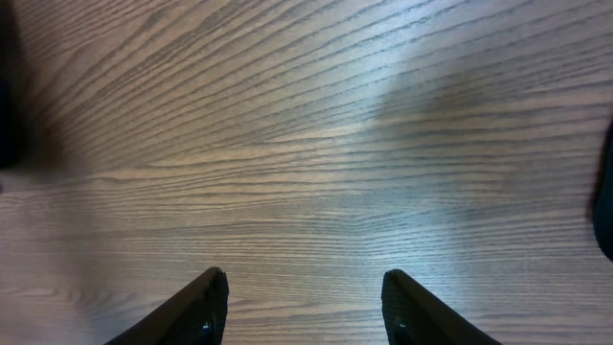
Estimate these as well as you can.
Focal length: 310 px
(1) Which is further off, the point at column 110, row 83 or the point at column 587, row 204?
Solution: the point at column 110, row 83
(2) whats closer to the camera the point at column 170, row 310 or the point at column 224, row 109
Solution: the point at column 170, row 310
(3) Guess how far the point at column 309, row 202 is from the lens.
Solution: 26.1 centimeters
